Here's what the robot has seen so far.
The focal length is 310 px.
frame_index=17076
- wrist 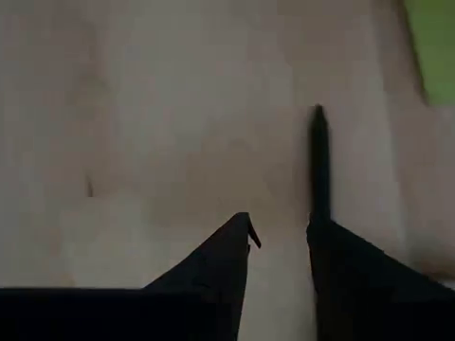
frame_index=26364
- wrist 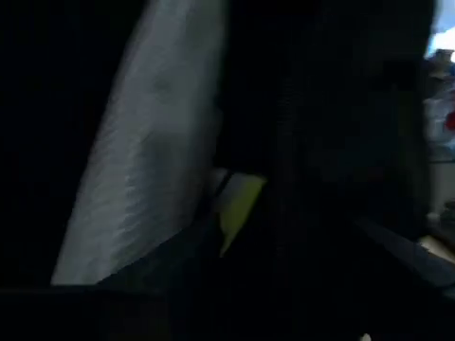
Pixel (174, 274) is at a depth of 6.4 centimetres.
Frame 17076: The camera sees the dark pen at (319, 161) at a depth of 14.9 centimetres.
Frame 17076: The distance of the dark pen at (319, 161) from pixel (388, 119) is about 4.0 centimetres.
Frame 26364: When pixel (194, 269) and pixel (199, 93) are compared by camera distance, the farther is pixel (199, 93).
